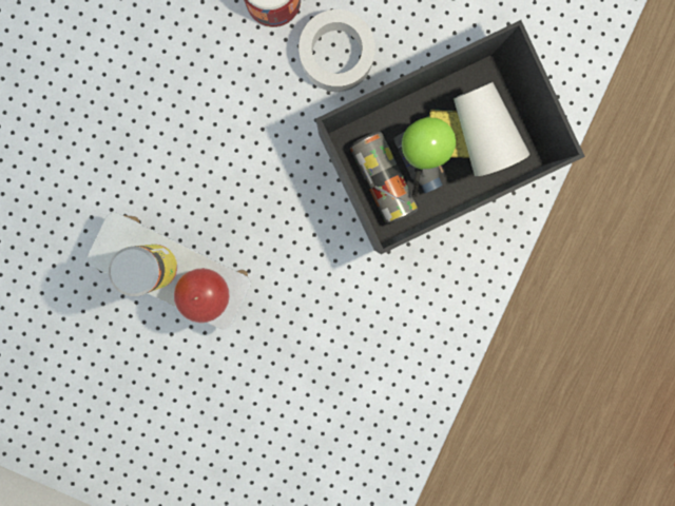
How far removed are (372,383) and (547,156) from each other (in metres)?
0.439

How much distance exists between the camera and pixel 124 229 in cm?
107.5

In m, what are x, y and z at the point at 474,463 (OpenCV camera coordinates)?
(0.391, 0.602, 2.093)

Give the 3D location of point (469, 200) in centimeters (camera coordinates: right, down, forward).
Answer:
(20.5, -8.1, 113.3)

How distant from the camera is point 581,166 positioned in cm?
206.3

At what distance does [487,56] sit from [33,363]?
85.2cm

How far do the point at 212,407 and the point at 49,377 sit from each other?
26.0cm

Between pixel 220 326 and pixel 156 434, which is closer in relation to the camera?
pixel 220 326

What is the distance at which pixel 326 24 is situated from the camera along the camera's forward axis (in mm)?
1084

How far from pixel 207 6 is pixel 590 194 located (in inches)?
52.27

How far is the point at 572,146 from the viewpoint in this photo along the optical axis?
98.0cm

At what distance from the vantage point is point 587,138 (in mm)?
2060

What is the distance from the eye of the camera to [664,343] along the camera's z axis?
2082 mm

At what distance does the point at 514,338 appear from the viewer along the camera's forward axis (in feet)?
6.824

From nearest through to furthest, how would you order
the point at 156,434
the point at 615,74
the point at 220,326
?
1. the point at 220,326
2. the point at 156,434
3. the point at 615,74

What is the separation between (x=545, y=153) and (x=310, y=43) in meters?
0.388

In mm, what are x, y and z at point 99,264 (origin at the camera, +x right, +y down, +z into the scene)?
(-350, 16, 1076)

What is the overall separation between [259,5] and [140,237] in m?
0.375

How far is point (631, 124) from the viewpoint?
205.9 centimetres

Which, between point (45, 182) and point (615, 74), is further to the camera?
point (615, 74)

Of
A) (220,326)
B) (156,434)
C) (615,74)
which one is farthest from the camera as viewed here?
(615,74)

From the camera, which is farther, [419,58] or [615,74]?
[615,74]

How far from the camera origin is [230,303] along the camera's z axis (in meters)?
1.079
